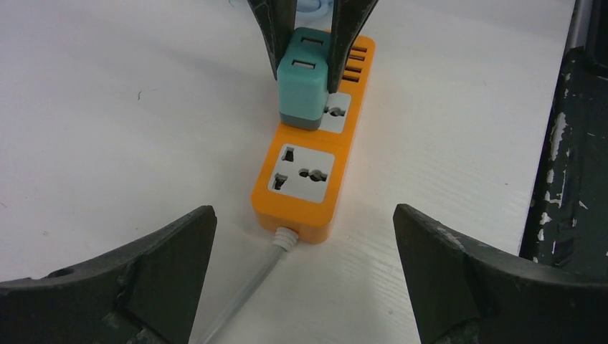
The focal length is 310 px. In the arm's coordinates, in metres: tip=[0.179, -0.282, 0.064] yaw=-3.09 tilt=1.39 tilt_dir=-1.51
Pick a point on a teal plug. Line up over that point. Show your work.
Teal plug: at (302, 68)
Going straight down, the gripper lands at: (308, 231)
Offset right in the image ≈ 0.001 m
Offset up in the image ≈ 0.071 m
Image right, in the arm's axes = (cos(yaw), sin(yaw)) = (cos(-3.09), sin(-3.09)) = (-0.999, -0.052)
Image up, in the arm's axes = (-sin(yaw), cos(yaw)) = (0.052, -0.999)
Move = offset right × image right + offset up × image up = 0.001 × (-0.999, -0.052) + 0.071 × (0.052, -0.999) = (0.003, -0.071) m
Target = tip + move = (0.179, -0.282) + (0.003, -0.071) = (0.182, -0.353) m
Distance to move = √(0.003² + (-0.071)²) = 0.071 m
Lined up before moving (within 0.02 m)? 0.071 ≥ 0.02, so no
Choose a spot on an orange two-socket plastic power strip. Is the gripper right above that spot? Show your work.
Orange two-socket plastic power strip: at (284, 211)
Going straight down, the gripper lands at: (308, 231)
Offset right in the image ≈ -0.014 m
Offset up in the image ≈ 0.010 m
Image right, in the arm's axes = (cos(yaw), sin(yaw)) = (cos(-3.09), sin(-3.09)) = (-0.999, -0.052)
Image up, in the arm's axes = (-sin(yaw), cos(yaw)) = (0.052, -0.999)
Move = offset right × image right + offset up × image up = -0.014 × (-0.999, -0.052) + 0.010 × (0.052, -0.999) = (0.015, -0.009) m
Target = tip + move = (0.179, -0.282) + (0.015, -0.009) = (0.194, -0.291) m
Distance to move = √(0.015² + (-0.009)²) = 0.017 m
Lined up (within 0.02 m)? 0.017 < 0.02, so yes
